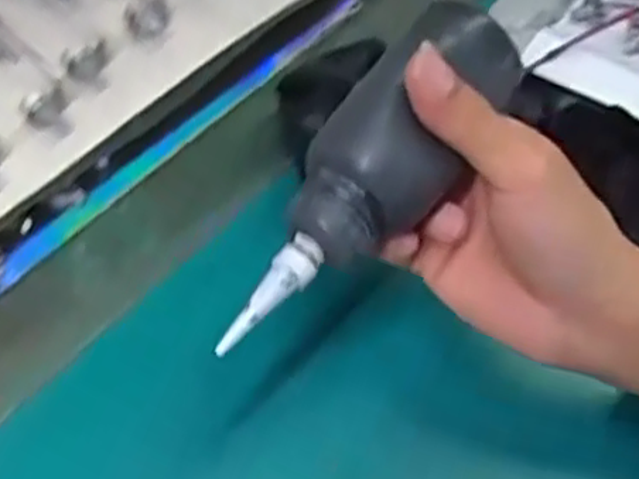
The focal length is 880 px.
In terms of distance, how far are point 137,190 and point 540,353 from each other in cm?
20.8

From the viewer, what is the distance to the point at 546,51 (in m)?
0.44

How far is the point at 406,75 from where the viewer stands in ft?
0.95

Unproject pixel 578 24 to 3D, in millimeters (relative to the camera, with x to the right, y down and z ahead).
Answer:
(143, -118, 483)

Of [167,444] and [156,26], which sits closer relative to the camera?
[167,444]

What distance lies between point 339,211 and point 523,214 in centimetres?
6.4

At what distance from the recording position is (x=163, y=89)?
417 mm

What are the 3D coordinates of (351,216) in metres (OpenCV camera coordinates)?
(0.011, -0.007, 0.290)

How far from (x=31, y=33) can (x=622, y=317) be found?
0.29m

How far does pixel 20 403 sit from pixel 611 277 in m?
0.24

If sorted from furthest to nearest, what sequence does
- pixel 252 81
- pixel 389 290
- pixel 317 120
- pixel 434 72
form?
pixel 252 81 > pixel 317 120 > pixel 389 290 > pixel 434 72

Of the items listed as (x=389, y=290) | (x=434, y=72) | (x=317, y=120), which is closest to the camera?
(x=434, y=72)

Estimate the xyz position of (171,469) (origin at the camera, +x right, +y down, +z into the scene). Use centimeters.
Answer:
(-6.2, 9.6, 36.6)

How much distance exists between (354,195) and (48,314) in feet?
0.56

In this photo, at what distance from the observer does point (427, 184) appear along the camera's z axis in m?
0.30

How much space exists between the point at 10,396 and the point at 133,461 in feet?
0.19

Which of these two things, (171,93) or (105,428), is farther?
(171,93)

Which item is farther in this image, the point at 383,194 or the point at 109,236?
the point at 109,236

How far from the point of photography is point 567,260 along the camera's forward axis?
0.31 metres

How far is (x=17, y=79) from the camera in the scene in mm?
406

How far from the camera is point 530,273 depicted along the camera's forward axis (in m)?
0.31

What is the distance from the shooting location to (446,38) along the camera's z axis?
308 millimetres

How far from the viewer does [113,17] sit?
0.43 m
